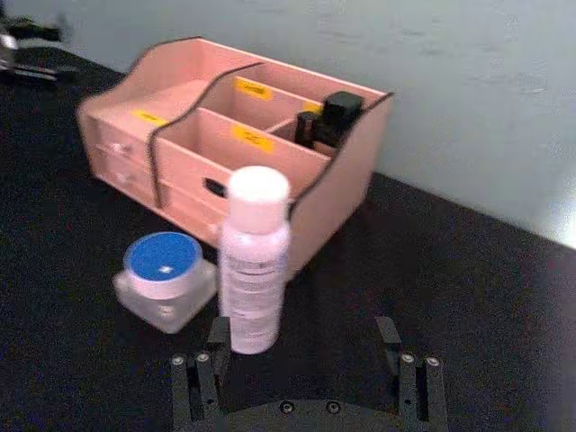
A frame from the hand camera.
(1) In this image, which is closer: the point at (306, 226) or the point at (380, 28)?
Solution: point at (306, 226)
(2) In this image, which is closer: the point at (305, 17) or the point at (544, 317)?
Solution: point at (544, 317)
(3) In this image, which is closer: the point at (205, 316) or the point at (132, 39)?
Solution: point at (205, 316)
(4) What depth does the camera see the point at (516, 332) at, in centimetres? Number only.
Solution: 31.5
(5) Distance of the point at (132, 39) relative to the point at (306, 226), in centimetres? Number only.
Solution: 58.9
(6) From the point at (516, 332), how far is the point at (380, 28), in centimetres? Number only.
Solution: 36.4
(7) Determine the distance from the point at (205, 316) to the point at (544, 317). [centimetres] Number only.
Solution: 31.5
